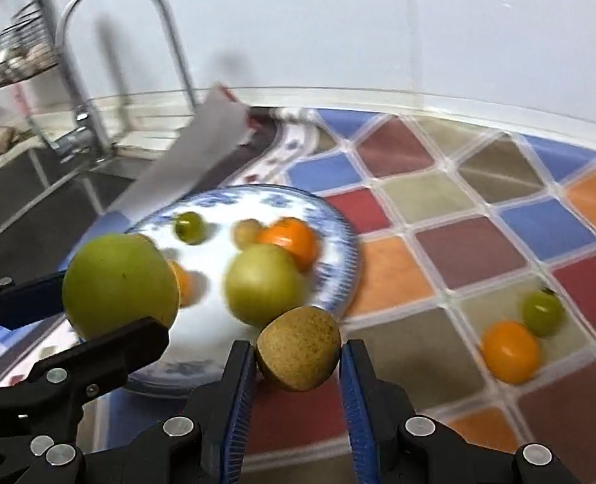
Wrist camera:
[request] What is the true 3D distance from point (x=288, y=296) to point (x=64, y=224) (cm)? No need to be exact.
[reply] About 40 cm.
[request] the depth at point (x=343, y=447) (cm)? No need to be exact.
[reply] 18 cm, roughly.
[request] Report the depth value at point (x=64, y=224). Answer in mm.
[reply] 470 mm or so.
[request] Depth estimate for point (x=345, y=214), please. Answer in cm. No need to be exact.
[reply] 33 cm from the camera.
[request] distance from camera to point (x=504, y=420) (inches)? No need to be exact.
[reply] Roughly 7 in.
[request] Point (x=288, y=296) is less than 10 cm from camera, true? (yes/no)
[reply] No
